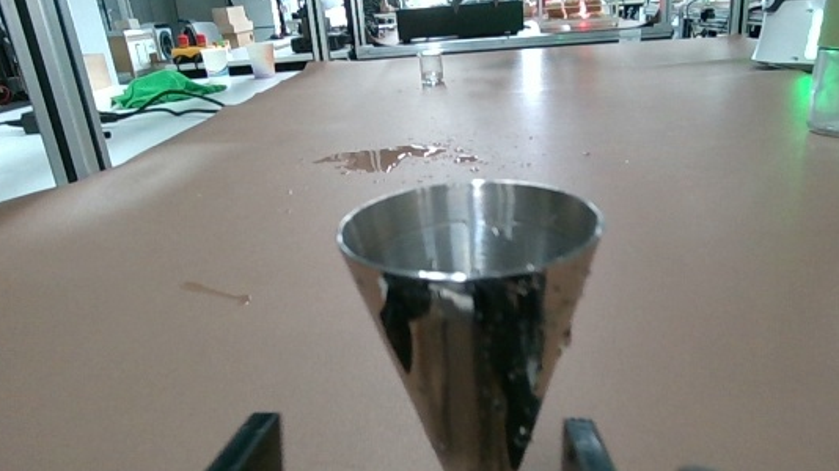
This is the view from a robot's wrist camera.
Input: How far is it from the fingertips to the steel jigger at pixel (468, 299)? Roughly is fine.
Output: The distance from the fingertips to the steel jigger at pixel (468, 299) is 0.09m.
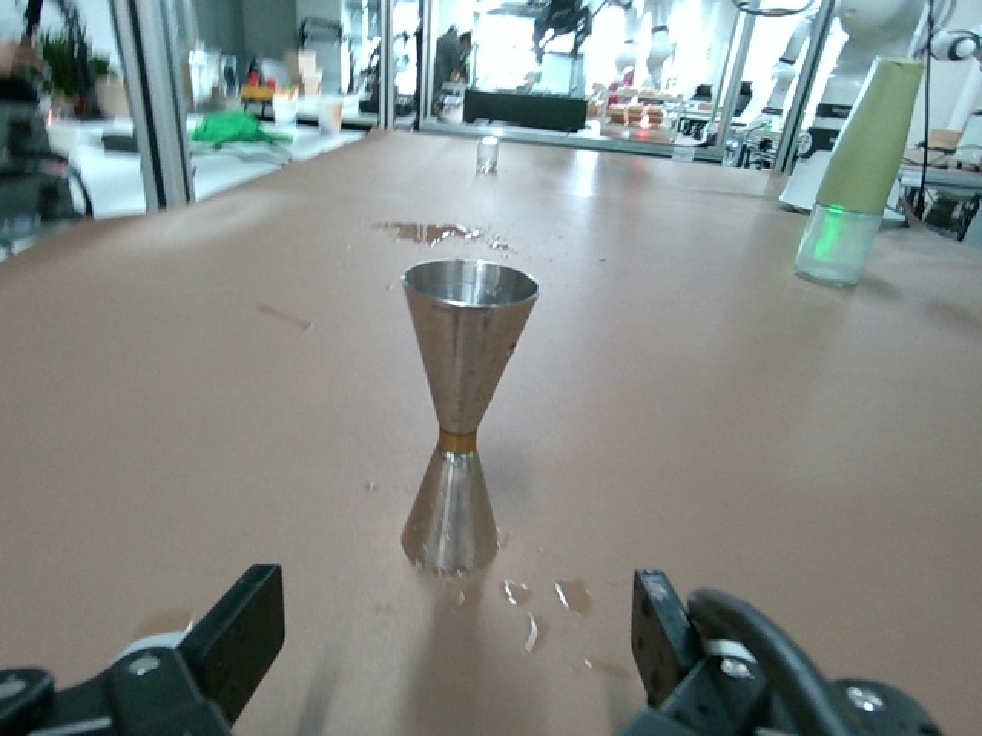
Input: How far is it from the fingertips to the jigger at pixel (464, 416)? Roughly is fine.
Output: The distance from the fingertips to the jigger at pixel (464, 416) is 0.07m.
